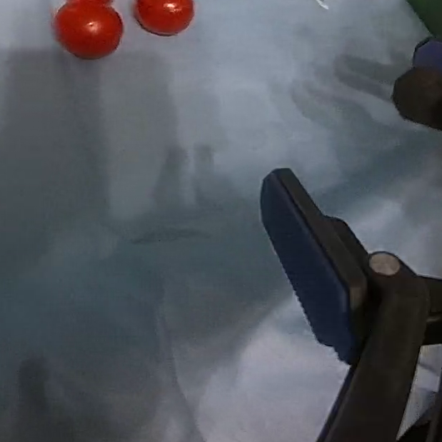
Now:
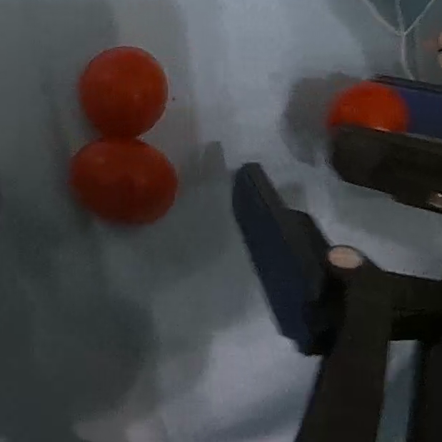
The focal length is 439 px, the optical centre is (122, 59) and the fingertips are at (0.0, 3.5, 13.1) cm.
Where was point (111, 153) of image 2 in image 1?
[81, 8]
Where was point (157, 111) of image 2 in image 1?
out of view
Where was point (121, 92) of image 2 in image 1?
out of view
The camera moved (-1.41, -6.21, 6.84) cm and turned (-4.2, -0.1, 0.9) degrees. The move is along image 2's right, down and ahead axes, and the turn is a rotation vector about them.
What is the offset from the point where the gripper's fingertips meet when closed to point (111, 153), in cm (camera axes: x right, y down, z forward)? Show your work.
Same point in image 1: (81, 8)
Lens distortion: small
With the camera's turn undone = (81, 8) rotated by (4.2, 0.1, -0.9) degrees = (80, -24)
Shift in y = -24 - 153 = -177 px
Pixels from centre = -24 - 59 = -83 px
Depth = (focal length * move down - pixels from centre * move ahead) / shift = (439 * (-6.21) - (-83) * 6.84) / (-177) = (-2726.19 - (-567.72)) / (-177) = -2158.47 / (-177) = 12.2 cm
Right of the camera = (x - centre x) * depth / focal length = (111 - 122) * 12.2 / 439 = -0.3 cm
Down from the camera = (y - centre y) * depth / focal length = (153 - 59) * 12.2 / 439 = 2.6 cm
From the fingertips = (right, down, depth) - fingertips = (-0.3, 2.6, 12.2) - (0.0, 3.5, 13.1) = (-0.3, -0.9, -0.9) cm
Between the fingers? maybe
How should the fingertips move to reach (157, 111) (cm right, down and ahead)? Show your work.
Same point in image 1: out of view, so can't triangulate
Depth by eye ~ 13.1 cm
Right of the camera = (x - centre x) * depth / focal length = (157 - 122) * 13.1 / 439 = 1.0 cm
Down from the camera = (y - centre y) * depth / focal length = (111 - 59) * 13.1 / 439 = 1.6 cm
From the fingertips = (right, down, depth) - fingertips = (1.0, 1.6, 13.1) - (0.0, 3.5, 13.1) = (1.0, -1.9, 0.0) cm
Between the fingers? no
